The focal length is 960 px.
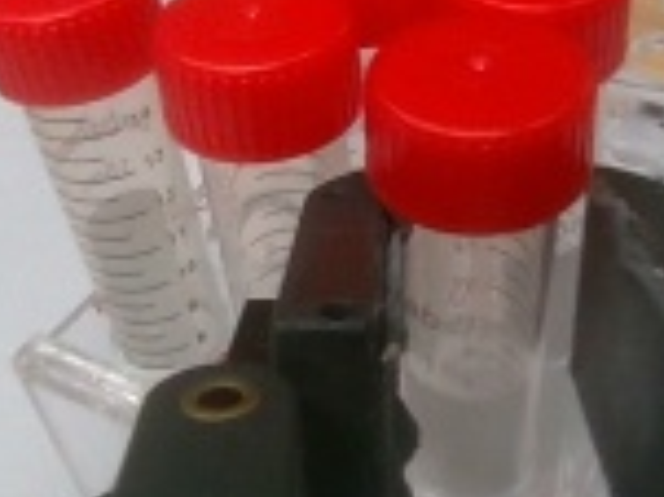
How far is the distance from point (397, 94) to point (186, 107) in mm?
30

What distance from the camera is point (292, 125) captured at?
3.67 inches

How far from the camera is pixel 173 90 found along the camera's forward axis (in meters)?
0.09

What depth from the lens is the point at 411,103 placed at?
0.229 feet

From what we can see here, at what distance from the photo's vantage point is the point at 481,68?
72 mm

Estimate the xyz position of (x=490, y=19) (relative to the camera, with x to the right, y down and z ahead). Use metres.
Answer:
(0.013, -0.018, 0.075)

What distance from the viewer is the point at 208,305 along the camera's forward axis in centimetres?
14.0

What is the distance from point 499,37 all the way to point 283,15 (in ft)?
0.10

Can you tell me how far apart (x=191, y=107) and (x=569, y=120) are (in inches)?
1.57

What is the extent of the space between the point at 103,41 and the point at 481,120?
2.00 inches

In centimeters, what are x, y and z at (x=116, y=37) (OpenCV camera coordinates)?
(-2.3, -2.3, 10.3)

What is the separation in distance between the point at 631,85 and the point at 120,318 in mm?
105

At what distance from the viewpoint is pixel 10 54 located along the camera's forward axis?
0.10m

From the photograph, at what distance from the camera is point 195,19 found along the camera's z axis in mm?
96

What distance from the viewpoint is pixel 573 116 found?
6.9 cm

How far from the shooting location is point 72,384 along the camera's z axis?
5.43 inches

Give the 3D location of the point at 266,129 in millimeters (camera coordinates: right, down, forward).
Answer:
(-6, -12, 93)
